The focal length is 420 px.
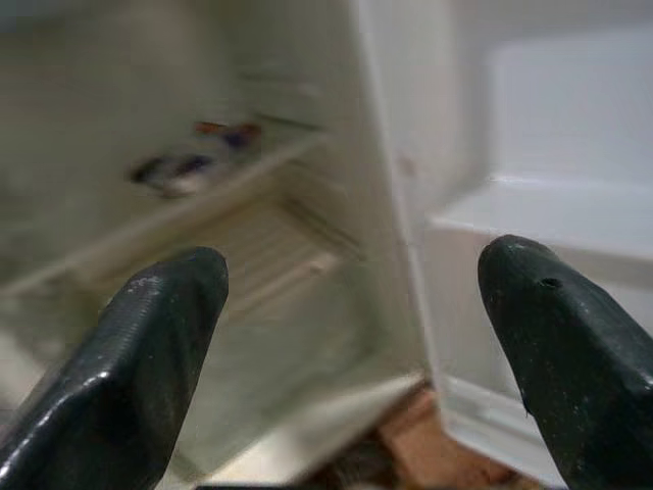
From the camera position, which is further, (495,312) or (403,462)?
(403,462)

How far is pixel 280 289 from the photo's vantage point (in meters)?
0.603

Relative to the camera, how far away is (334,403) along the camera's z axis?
27.11 inches

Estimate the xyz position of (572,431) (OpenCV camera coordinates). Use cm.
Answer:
(4.1, 3.1, 6.9)

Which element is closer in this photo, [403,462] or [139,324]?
[139,324]

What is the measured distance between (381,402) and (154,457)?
2.128 ft

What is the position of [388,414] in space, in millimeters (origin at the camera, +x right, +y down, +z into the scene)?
(98, 278, 676)

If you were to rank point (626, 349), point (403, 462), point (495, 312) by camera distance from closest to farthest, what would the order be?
point (626, 349)
point (495, 312)
point (403, 462)

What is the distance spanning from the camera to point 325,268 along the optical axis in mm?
608

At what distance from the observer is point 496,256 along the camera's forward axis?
0.094 m

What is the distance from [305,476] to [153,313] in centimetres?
64.5

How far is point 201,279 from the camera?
0.079 m

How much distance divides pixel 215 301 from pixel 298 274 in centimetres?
53.3

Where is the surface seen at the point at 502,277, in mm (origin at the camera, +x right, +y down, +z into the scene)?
(38, 7, 90)

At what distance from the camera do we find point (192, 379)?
0.262ft

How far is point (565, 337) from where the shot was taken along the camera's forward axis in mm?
69

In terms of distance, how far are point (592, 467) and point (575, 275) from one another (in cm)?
3.2

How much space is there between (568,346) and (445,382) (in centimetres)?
48.2

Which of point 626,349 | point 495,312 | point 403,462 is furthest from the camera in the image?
point 403,462

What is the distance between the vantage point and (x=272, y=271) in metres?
0.623

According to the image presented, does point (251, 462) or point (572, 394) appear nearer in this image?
point (572, 394)

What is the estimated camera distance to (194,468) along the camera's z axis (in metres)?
0.636

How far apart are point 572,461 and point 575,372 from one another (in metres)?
0.017
